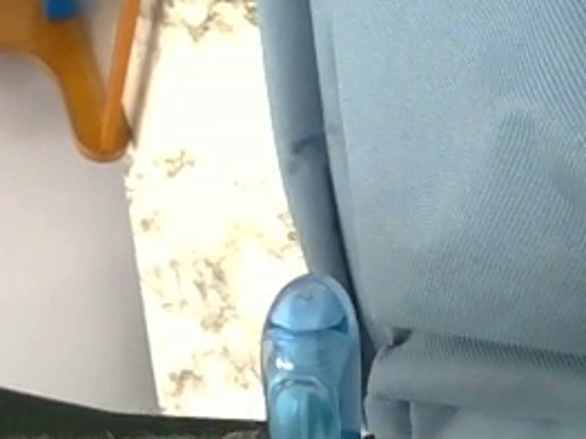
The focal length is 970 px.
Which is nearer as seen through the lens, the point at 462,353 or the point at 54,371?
the point at 462,353

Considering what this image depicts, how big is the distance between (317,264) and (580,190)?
4.86 inches

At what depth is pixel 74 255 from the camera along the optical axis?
846 millimetres

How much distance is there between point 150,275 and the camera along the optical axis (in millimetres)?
787

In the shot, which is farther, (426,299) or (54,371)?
(54,371)

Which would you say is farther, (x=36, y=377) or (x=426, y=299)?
(x=36, y=377)

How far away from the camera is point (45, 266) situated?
0.84 m

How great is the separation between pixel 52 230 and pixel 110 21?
0.665 feet

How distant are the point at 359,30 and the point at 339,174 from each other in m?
0.05

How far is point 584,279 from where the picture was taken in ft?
0.61

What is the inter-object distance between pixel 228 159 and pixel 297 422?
1.529 feet

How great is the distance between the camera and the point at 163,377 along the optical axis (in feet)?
2.63

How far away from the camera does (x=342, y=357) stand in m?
0.12

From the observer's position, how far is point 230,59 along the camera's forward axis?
0.56 metres

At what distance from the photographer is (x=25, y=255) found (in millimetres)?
830

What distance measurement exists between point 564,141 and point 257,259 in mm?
399

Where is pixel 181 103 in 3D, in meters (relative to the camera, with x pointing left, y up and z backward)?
(0.072, 0.074, -0.648)

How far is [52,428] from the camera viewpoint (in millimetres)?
168

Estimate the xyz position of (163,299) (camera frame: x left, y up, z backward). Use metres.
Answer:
(0.100, -0.064, -0.763)

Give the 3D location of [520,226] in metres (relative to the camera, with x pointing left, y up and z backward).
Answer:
(-0.046, -0.002, -0.194)

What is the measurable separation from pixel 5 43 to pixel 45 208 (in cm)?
13.9
